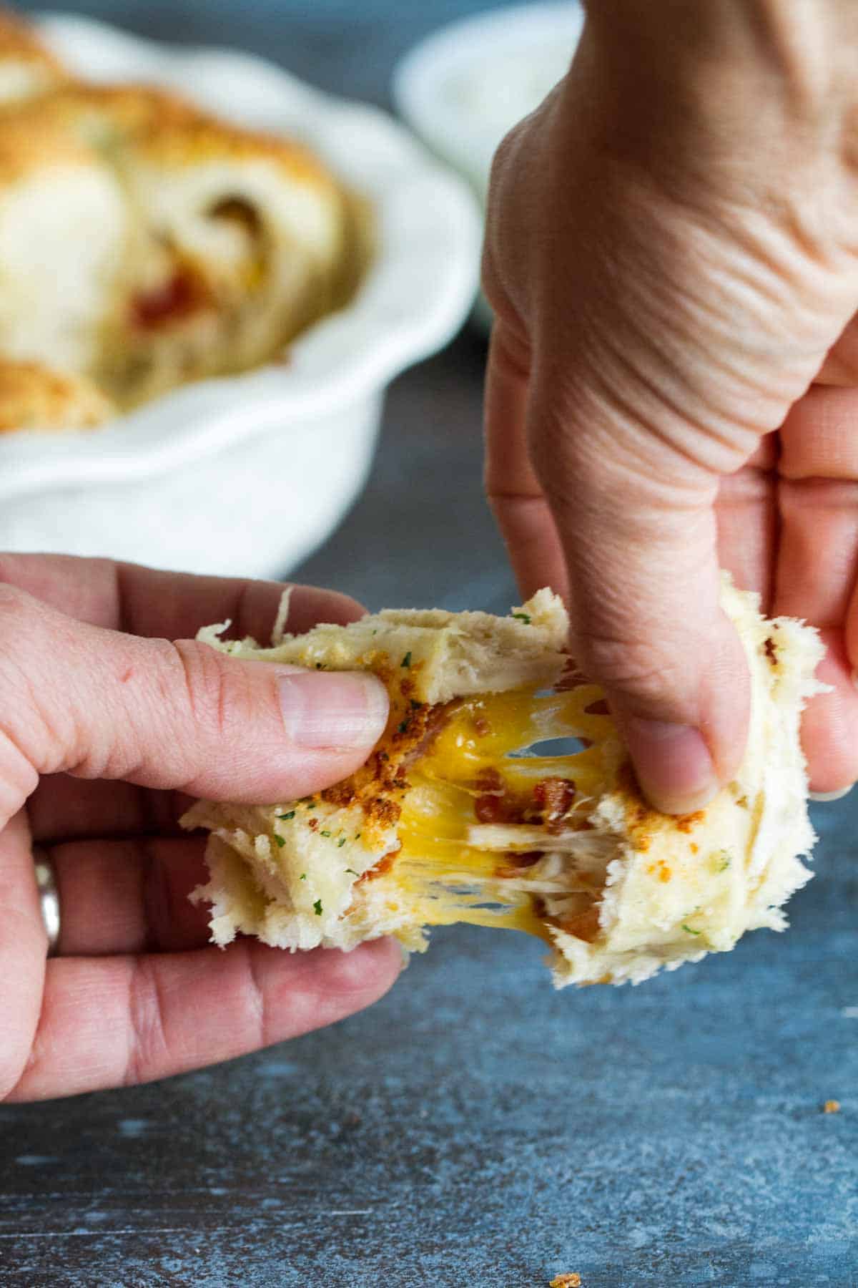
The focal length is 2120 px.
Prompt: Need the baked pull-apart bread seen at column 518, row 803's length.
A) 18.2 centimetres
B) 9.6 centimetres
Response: B

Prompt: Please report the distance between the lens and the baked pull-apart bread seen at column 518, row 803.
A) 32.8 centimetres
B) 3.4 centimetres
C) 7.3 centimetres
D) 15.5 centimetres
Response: A

